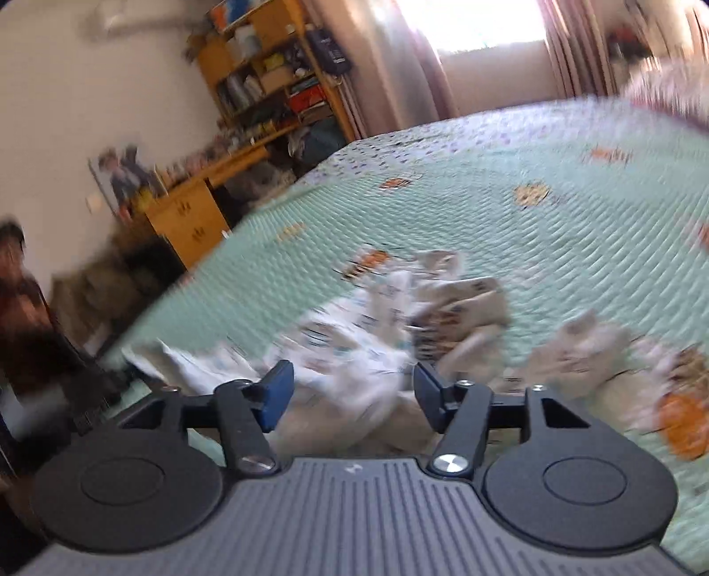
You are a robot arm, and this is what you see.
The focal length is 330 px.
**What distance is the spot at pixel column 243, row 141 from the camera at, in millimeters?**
Its depth is about 2141 mm.

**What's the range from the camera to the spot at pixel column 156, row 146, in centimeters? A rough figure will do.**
186 cm, roughly.

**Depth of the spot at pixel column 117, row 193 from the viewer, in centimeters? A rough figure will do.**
161 cm from the camera.

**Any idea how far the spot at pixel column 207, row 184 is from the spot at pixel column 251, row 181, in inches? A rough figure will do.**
About 25 in.

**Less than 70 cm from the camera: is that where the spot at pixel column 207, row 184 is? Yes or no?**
No.

